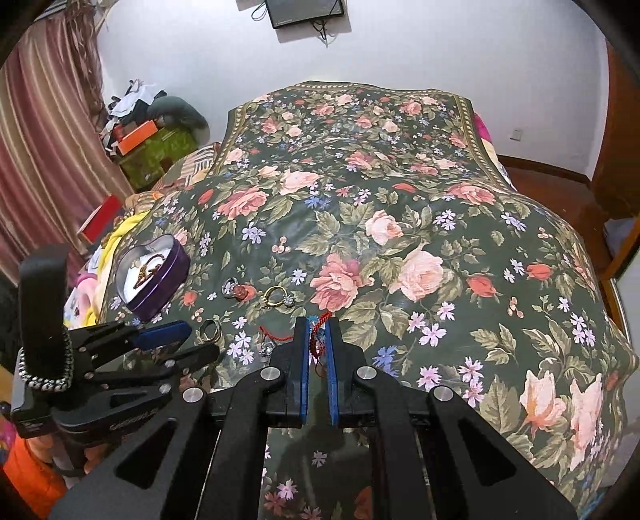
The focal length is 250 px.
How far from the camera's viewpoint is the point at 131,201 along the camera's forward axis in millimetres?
836

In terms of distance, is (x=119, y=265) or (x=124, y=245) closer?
(x=119, y=265)

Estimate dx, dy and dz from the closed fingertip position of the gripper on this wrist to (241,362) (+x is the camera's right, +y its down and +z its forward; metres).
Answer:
(-0.057, 0.040, 0.050)

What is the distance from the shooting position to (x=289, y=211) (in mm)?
245

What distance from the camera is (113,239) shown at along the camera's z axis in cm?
44.7

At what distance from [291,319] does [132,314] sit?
0.195m

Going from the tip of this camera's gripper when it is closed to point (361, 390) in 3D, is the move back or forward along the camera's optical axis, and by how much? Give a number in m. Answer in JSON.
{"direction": "back", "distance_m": 0.056}

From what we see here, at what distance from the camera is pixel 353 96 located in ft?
1.966

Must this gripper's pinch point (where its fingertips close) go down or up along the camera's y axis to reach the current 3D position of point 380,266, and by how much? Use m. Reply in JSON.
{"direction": "up", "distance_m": 0.035}

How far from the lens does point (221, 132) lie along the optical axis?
4.922 ft

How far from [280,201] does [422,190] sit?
15.6 centimetres

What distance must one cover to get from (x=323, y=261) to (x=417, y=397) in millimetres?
161

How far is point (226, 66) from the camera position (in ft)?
3.603

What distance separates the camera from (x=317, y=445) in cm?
11.6

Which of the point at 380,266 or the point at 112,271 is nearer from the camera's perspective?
the point at 380,266

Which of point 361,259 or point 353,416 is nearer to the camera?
point 353,416

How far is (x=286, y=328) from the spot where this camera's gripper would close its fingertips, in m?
0.070

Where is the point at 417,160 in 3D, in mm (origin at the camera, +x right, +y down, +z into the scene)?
(231, -228, 471)

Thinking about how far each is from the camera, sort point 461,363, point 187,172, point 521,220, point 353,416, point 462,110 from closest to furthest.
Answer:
point 353,416, point 461,363, point 521,220, point 462,110, point 187,172

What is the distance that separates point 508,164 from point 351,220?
172.7cm

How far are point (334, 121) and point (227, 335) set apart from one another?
562 mm

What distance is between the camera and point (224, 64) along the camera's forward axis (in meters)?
1.085

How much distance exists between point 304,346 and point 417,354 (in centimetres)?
6.6

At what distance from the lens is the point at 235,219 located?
0.258 meters

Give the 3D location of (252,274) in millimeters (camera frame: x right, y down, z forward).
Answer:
(-57, 9, 233)

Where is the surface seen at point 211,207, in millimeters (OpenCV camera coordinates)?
(-126, -72, 289)

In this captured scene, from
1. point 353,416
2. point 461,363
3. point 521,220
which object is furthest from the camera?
point 521,220
